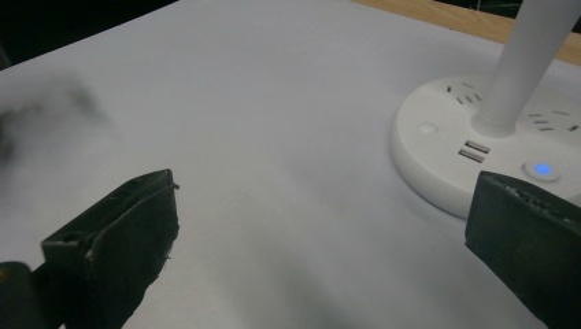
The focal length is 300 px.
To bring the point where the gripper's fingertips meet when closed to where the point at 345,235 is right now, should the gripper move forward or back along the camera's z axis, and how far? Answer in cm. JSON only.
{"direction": "forward", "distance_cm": 7.1}

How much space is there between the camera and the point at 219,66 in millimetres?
336

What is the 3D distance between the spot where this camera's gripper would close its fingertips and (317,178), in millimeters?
103

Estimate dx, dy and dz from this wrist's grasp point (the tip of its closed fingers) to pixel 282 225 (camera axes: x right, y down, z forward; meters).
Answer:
(-0.013, 0.033, 0.082)

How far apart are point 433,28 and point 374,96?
0.452ft

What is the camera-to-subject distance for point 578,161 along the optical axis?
0.527ft

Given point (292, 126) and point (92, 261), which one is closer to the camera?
point (92, 261)

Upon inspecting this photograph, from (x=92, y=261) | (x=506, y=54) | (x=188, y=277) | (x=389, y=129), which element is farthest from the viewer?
(x=389, y=129)

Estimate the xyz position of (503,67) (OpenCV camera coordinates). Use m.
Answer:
(0.111, -0.050, 0.154)

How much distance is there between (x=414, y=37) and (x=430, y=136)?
183 millimetres

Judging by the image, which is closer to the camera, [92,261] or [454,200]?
[92,261]

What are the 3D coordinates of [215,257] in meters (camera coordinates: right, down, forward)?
(-0.046, 0.058, 0.186)

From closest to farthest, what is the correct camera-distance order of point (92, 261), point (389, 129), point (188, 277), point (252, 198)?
point (92, 261)
point (188, 277)
point (252, 198)
point (389, 129)

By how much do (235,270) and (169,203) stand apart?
111 mm

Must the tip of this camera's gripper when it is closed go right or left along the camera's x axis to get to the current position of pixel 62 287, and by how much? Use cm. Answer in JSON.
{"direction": "left", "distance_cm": 5.2}

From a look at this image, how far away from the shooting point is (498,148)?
17.3cm

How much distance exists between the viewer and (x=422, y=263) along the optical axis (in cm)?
16.6

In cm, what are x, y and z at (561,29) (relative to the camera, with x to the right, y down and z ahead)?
(12.1, -6.0, 13.3)

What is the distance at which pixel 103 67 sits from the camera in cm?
37.4

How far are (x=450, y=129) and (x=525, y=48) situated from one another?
2.31 inches

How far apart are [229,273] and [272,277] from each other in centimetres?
2.6

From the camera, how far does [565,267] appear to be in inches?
2.40

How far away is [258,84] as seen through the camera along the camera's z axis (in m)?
0.30

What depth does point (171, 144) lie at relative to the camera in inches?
10.25

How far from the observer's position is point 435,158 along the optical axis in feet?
0.58

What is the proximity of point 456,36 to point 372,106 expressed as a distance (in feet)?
0.47

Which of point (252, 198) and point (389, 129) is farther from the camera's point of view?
point (389, 129)
